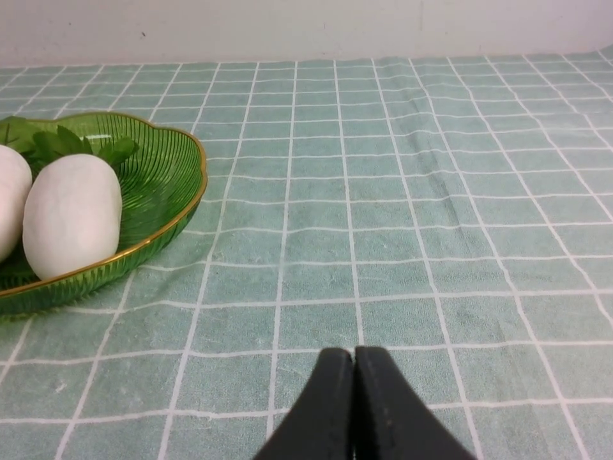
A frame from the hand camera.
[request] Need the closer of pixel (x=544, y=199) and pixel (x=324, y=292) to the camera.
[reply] Pixel (x=324, y=292).
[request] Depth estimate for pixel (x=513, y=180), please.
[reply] Approx. 18.5 inches.
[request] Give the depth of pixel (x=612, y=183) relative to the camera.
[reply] Approx. 18.1 inches.
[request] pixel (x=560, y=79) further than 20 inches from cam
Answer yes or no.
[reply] Yes.
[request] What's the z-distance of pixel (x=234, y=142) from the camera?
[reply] Approx. 22.0 inches.
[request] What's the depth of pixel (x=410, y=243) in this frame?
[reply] Approx. 15.9 inches.
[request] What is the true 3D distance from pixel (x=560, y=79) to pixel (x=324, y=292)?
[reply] Approx. 18.1 inches.
